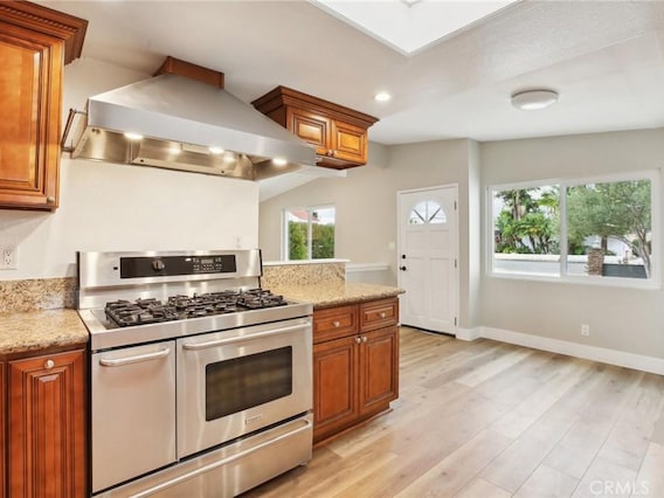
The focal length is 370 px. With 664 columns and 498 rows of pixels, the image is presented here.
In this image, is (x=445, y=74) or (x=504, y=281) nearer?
(x=445, y=74)

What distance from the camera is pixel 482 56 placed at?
210cm

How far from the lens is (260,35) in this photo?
190cm

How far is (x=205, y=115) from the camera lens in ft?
6.31

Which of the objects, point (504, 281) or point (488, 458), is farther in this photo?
point (504, 281)

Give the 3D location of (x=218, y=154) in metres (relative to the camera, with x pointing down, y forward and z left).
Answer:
(-0.58, 2.31, 0.70)

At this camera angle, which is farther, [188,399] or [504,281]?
[504,281]

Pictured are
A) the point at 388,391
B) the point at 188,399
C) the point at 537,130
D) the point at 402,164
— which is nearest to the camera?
the point at 188,399

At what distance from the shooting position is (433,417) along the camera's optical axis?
270 centimetres

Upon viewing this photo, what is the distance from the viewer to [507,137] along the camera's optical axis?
448 cm

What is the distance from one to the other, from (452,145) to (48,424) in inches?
187

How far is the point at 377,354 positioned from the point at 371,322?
247 millimetres

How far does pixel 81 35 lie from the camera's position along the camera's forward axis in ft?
6.12

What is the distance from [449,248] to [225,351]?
3.78 metres

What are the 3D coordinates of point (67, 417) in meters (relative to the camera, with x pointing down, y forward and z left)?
(0.67, 1.48, 1.05)

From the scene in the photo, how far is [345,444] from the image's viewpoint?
7.72 feet

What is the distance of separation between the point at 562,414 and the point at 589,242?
2181mm

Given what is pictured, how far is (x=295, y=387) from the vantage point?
6.86 feet

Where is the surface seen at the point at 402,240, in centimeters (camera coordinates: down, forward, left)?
(-13, 542, -104)

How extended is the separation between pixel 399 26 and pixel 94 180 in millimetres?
1942

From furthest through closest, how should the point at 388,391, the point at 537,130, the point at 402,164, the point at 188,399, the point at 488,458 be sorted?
the point at 402,164, the point at 537,130, the point at 388,391, the point at 488,458, the point at 188,399

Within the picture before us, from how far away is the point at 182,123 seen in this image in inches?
69.2

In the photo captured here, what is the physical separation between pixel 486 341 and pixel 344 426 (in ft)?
9.50
